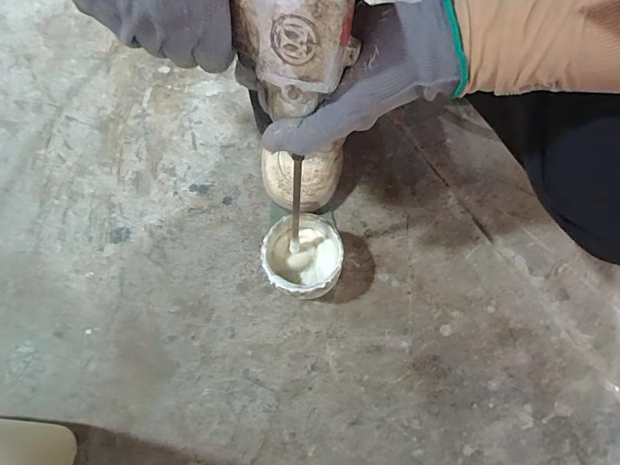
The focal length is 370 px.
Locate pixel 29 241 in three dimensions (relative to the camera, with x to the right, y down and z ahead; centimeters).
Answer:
(-33.6, 1.1, 44.4)

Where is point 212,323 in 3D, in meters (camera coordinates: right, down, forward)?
(-0.107, 0.099, 0.405)

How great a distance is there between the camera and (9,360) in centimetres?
40.3

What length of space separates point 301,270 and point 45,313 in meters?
0.292

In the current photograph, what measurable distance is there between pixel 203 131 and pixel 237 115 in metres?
0.049

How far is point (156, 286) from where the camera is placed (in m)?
0.421

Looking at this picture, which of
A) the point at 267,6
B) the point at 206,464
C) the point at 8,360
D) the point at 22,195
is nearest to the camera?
the point at 267,6

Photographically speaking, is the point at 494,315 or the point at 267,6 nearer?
the point at 267,6

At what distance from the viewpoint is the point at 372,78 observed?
0.224 m

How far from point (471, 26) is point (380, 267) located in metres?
0.261

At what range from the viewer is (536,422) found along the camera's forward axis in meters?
0.365

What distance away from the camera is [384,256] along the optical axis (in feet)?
1.389

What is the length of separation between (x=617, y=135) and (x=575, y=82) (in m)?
0.079

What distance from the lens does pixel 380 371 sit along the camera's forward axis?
38.4 centimetres

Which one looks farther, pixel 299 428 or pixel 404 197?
pixel 404 197

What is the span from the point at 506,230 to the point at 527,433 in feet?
0.693

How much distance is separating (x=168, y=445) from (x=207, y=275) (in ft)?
0.569

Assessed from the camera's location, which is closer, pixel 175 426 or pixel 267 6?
pixel 267 6

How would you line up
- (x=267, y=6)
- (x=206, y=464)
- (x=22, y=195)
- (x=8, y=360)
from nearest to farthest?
(x=267, y=6)
(x=206, y=464)
(x=8, y=360)
(x=22, y=195)

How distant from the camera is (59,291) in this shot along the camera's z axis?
0.423 metres

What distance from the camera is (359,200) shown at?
1.460 ft

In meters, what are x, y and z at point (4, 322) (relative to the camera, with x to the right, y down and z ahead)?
(-0.345, 0.102, 0.418)

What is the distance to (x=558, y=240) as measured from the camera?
16.68 inches
